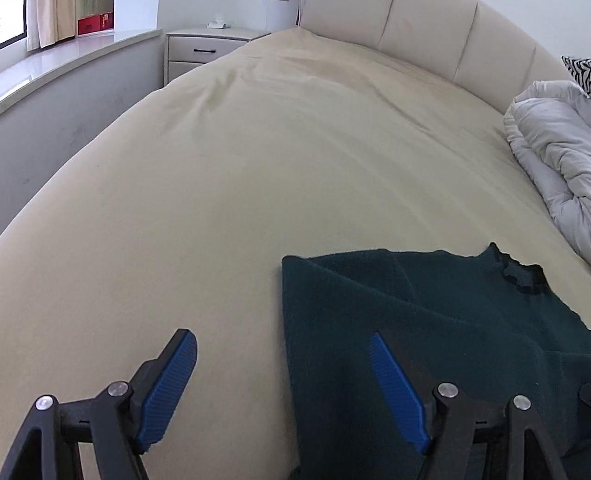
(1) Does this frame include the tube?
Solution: No
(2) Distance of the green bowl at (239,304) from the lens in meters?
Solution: I don't see the green bowl anywhere in the frame.
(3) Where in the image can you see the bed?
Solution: (189,190)
